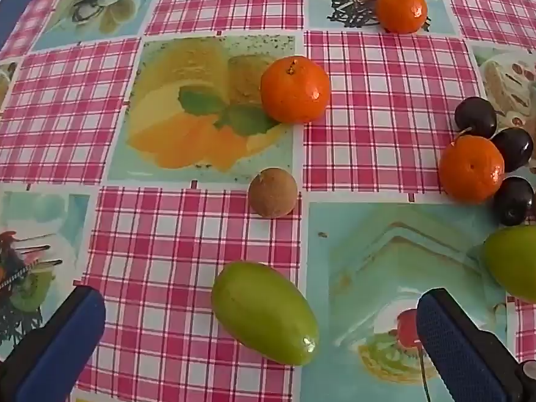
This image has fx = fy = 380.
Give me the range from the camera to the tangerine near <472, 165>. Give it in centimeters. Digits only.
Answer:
16.9
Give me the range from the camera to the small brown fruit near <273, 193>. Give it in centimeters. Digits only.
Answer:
18.3
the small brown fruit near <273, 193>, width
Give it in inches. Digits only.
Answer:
1.0
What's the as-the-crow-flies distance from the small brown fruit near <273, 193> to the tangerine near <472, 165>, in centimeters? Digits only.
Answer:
10.4
